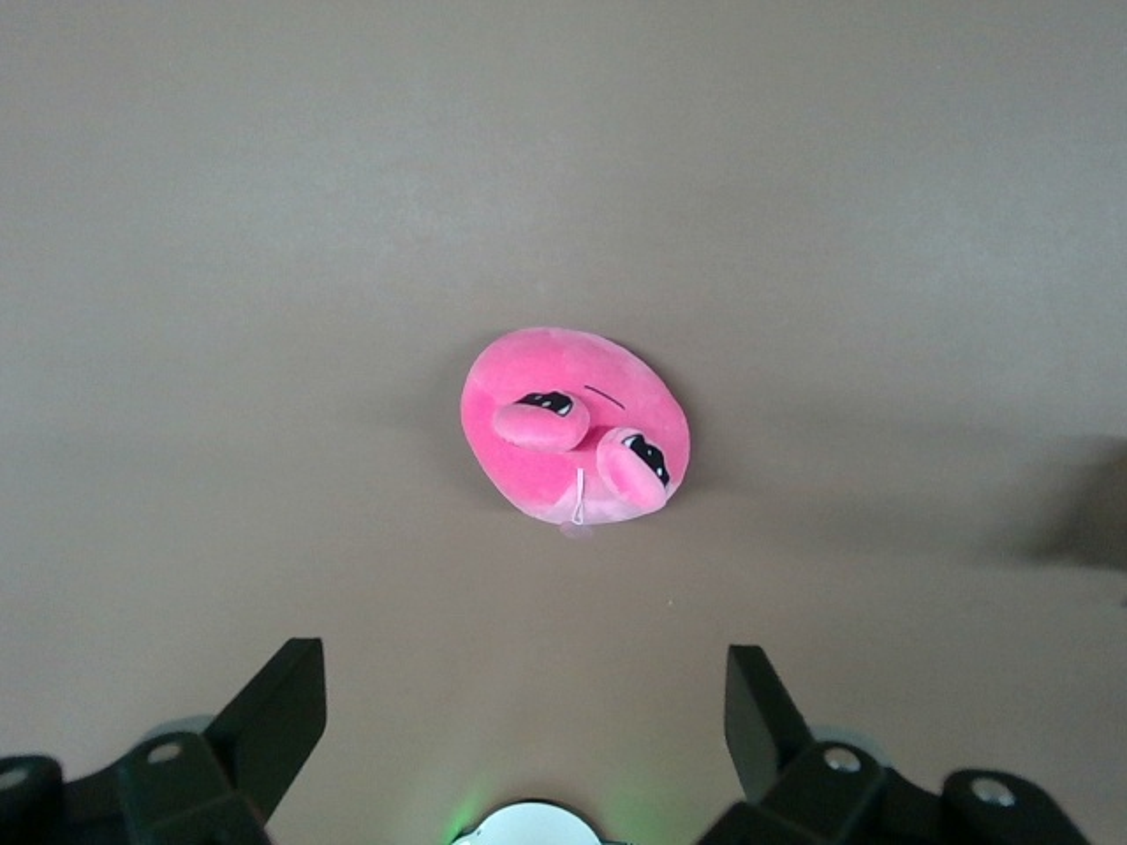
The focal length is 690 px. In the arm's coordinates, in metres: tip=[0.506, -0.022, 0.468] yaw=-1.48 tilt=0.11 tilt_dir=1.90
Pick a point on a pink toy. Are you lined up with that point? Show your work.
Pink toy: at (576, 430)
Where the gripper would land: (600, 475)
Gap right in the picture ~ -0.014 m
Gap up in the picture ~ 0.030 m
Picture right, in the arm's axes = (cos(yaw), sin(yaw)) = (cos(-1.48), sin(-1.48)) = (0.091, -0.996)
Picture up, in the arm's axes = (-sin(yaw), cos(yaw)) = (0.996, 0.091)
Move = gap right * picture right + gap up * picture up = -0.014 * (0.091, -0.996) + 0.030 * (0.996, 0.091) = (0.029, 0.017) m
Goal = tip + move = (0.506, -0.022) + (0.029, 0.017) = (0.535, -0.005) m
Distance to move = sqrt(0.029**2 + 0.017**2) = 0.034 m
Lined up (within 0.02 m)? 0.034 >= 0.02, so no
